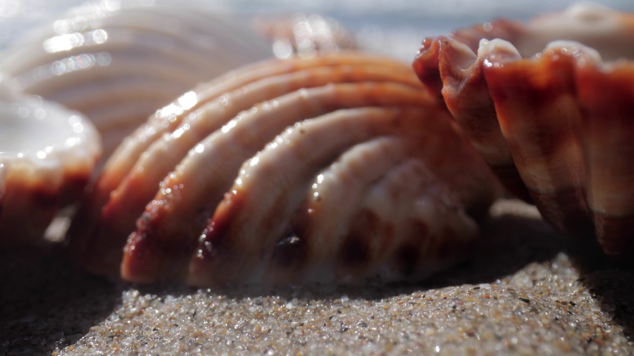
distance camera the seashell at x=289, y=182
In centimeters, please. Return JSON.
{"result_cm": 4.8}
